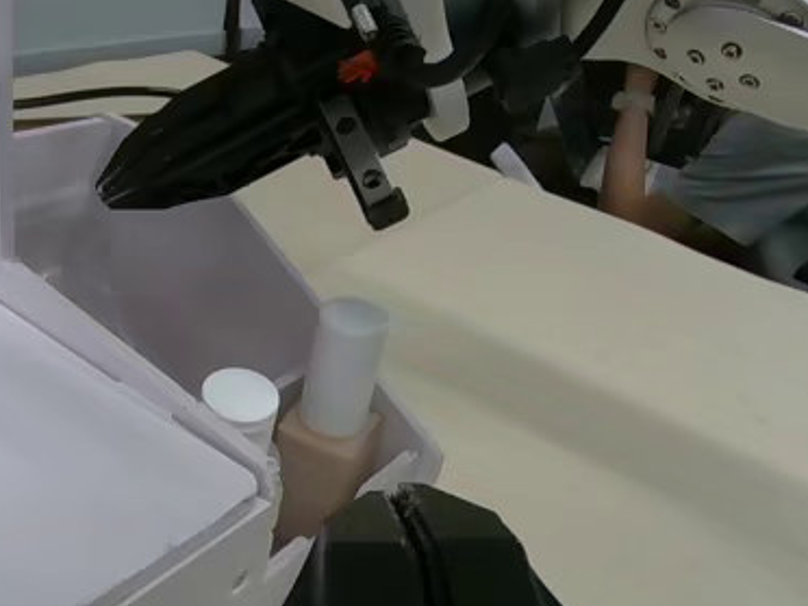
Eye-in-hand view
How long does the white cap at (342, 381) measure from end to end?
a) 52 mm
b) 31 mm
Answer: a
